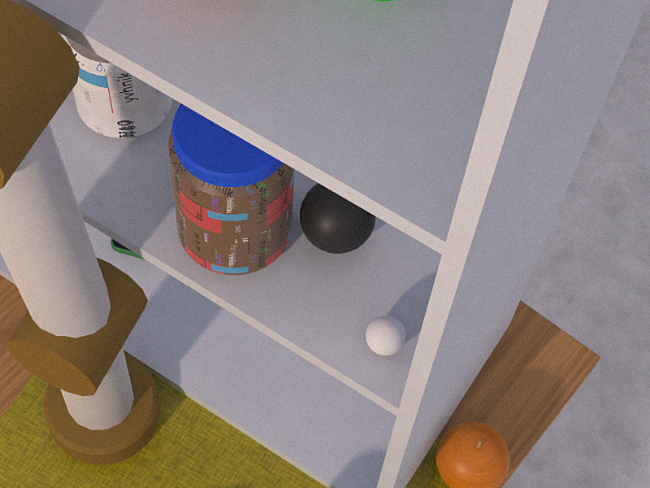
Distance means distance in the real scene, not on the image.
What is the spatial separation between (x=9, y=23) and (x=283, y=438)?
1.722ft

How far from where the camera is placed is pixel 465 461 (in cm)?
102.2

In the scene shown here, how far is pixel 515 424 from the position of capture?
1101 millimetres

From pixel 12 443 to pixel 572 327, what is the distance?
3.676 feet

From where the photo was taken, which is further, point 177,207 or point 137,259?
point 137,259

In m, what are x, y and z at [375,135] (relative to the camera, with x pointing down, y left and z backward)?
(-0.061, -0.028, -0.662)

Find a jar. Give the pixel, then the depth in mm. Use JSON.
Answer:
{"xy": [227, 197], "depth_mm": 781}

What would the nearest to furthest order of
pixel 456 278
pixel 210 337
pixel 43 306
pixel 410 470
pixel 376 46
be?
pixel 456 278 < pixel 376 46 < pixel 43 306 < pixel 410 470 < pixel 210 337

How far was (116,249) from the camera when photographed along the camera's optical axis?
114.8 centimetres

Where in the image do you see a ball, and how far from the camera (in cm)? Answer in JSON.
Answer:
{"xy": [385, 335], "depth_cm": 83.3}

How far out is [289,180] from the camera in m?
0.810

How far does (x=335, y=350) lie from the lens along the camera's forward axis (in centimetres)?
85.5

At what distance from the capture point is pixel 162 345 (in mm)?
1108

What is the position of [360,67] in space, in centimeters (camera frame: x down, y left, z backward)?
(-10.2, -2.0, -68.6)

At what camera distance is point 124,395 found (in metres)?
1.015

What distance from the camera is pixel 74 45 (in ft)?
2.793

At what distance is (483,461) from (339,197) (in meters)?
0.305

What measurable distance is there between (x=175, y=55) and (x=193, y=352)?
0.473 m

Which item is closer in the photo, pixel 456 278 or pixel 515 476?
pixel 456 278
